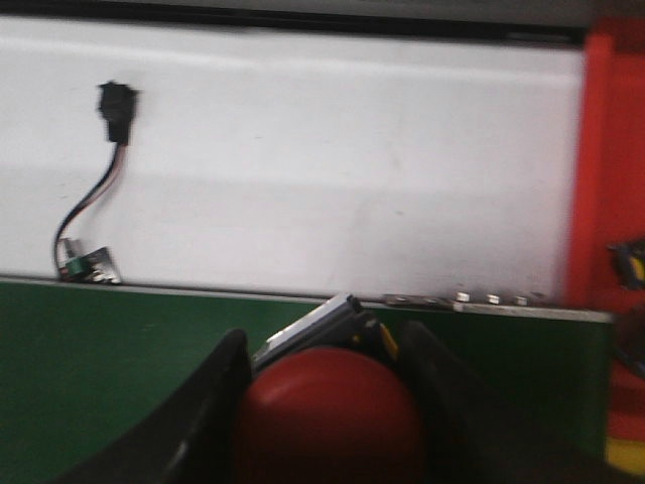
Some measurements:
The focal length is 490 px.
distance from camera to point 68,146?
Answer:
34.3 cm
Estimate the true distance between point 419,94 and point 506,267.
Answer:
12.4 cm
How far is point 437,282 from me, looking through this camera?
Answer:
31.4 cm
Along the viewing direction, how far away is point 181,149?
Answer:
33.6 cm
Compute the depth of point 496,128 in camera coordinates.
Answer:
32.0 cm
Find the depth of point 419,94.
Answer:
32.7 cm
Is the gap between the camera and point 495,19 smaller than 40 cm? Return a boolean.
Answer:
true
